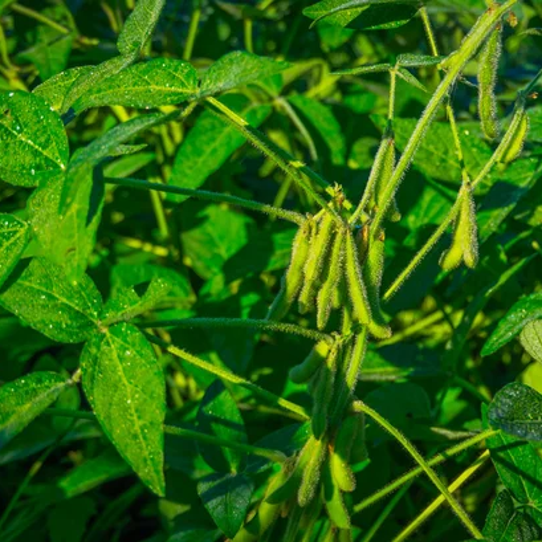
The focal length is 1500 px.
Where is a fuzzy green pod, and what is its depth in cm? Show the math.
Pixel: (489, 84)
Edges: (487, 137), (497, 25)
Span in the image = sqrt((497 - 487)**2 + (137 - 25)**2) = 112 px
Actual span ~ 4.8 cm
Depth = focal length * actual span / span in the image = 1500 * 4.8 / 112 = 64.3 cm
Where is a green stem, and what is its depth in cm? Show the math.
Pixel: (208, 196)
Edges: (105, 178), (304, 217)
Span in the image = sqrt((304 - 105)**2 + (217 - 178)**2) = 203 px
Actual span ~ 8.6 cm
Depth = focal length * actual span / span in the image = 1500 * 8.6 / 203 = 63.5 cm
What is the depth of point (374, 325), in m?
0.634
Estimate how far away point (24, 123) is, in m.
0.629
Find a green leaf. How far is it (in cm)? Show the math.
Pixel: (129, 398)
Edges: (109, 329), (158, 494)
Span in the image = sqrt((158 - 109)**2 + (494 - 329)**2) = 172 px
Actual span ~ 6.9 cm
Depth = focal length * actual span / span in the image = 1500 * 6.9 / 172 = 60.2 cm
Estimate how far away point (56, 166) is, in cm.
62.4
